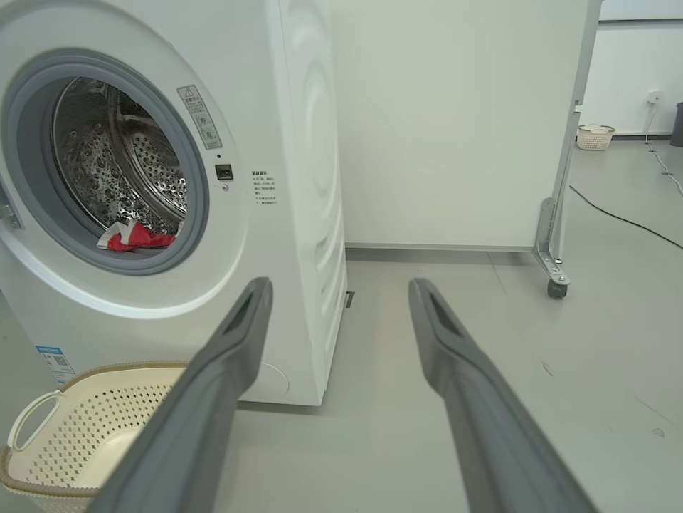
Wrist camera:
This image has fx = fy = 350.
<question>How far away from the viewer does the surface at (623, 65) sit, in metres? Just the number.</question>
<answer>2.744</answer>
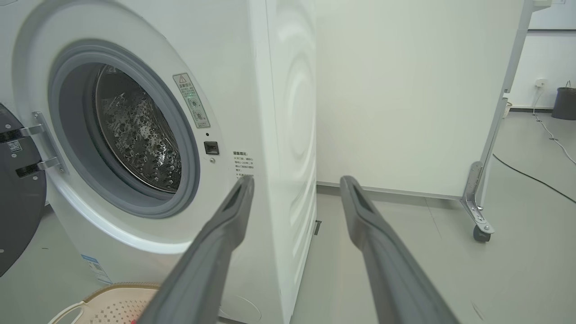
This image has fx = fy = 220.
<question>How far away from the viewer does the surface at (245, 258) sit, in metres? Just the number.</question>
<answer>0.412</answer>
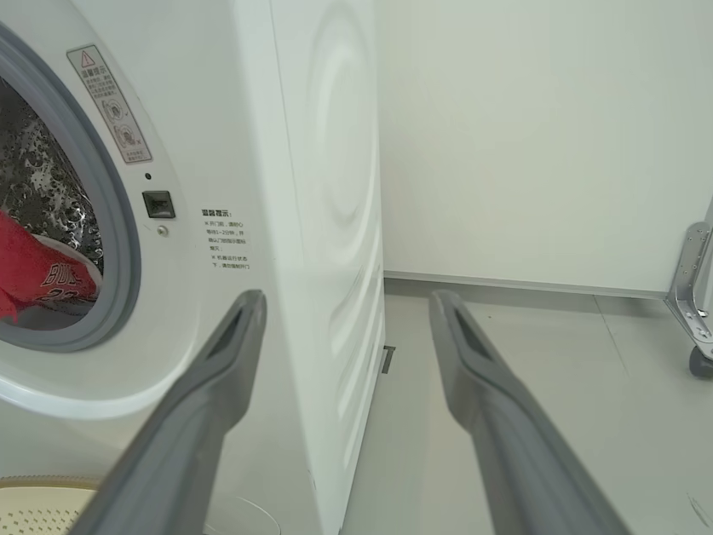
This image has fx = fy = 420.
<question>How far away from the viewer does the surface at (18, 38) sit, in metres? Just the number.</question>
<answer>0.280</answer>
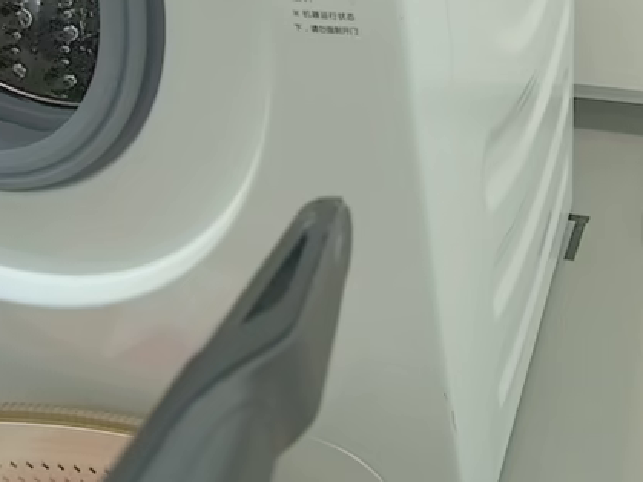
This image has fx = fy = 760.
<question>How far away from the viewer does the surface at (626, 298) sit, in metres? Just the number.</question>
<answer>0.744</answer>
